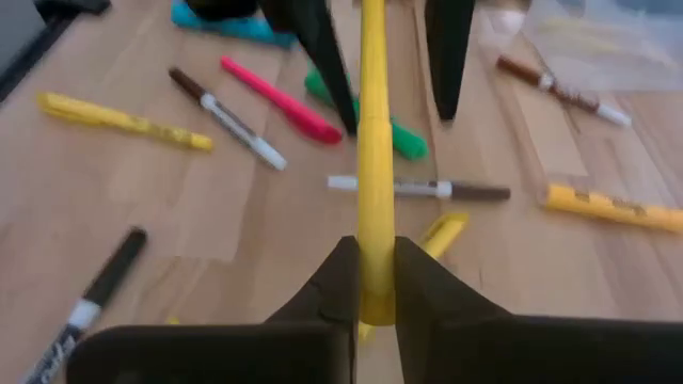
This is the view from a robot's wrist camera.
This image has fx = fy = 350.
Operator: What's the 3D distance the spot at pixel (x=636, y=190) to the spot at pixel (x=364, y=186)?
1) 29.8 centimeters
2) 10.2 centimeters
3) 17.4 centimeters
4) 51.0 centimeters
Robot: 1)
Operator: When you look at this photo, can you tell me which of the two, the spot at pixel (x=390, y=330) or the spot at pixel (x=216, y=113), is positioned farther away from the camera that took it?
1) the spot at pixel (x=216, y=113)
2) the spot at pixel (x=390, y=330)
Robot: 1)
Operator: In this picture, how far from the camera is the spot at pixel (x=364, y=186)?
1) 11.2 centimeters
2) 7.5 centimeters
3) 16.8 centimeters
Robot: 1)
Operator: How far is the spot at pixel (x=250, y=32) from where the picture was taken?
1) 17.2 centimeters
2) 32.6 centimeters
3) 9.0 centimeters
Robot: 2)
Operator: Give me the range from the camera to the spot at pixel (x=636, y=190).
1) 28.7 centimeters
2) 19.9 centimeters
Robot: 1)
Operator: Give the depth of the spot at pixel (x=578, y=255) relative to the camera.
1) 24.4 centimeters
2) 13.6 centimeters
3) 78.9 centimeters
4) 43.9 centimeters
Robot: 1)
